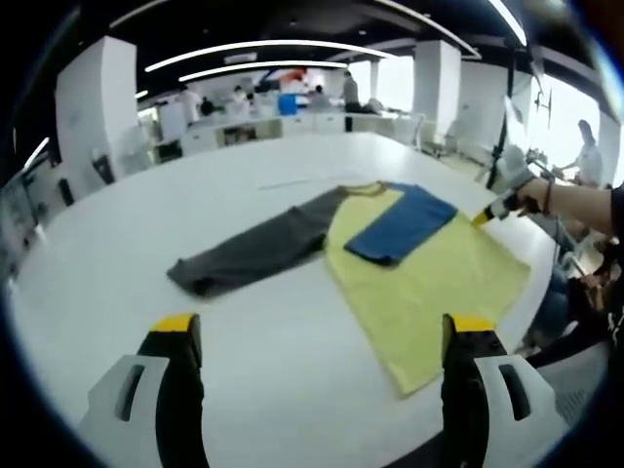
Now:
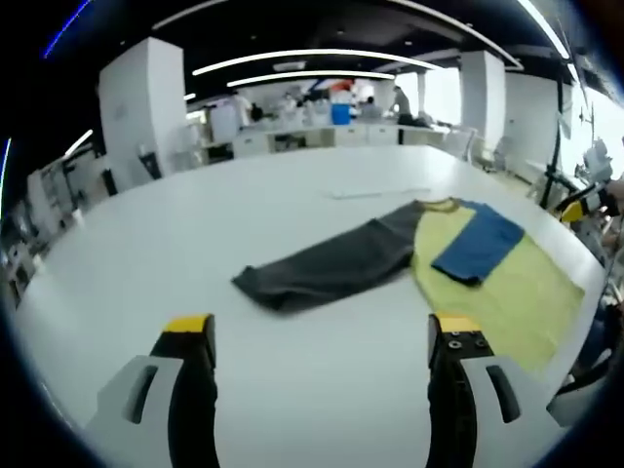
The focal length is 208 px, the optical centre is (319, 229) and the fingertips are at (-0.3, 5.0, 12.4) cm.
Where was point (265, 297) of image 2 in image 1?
[189, 285]
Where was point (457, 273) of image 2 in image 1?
[370, 254]
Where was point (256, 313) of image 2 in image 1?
[185, 300]
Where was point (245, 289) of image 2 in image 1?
[176, 279]
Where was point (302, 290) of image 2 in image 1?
[219, 276]
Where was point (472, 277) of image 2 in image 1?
[384, 256]
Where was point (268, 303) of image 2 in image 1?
[193, 290]
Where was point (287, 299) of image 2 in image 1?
[209, 286]
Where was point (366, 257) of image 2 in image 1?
[278, 243]
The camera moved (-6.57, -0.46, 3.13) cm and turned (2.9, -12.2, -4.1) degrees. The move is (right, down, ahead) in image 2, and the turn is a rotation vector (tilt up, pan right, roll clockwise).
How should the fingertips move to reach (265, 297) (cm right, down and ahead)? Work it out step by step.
In image 1: (189, 285)
Lens distortion: too large to triangulate
Depth ≈ 23.7 cm
Right of the camera ≈ -6.5 cm
Down from the camera ≈ 8.3 cm
From the fingertips = (right, down, depth) - fingertips = (-6.5, 8.3, 23.7) - (-0.3, 5.0, 12.4) = (-6.2, 3.3, 11.3) cm
Would the fingertips close on that exact spot? no
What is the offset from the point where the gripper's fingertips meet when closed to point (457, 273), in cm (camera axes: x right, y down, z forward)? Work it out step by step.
In image 1: (370, 254)
Lens distortion: too large to triangulate
Depth ≈ 25.2 cm
Right of the camera ≈ 20.4 cm
Down from the camera ≈ 6.6 cm
From the fingertips = (right, down, depth) - fingertips = (20.4, 6.6, 25.2) - (-0.3, 5.0, 12.4) = (20.7, 1.6, 12.8) cm
Would the fingertips close on that exact spot? no
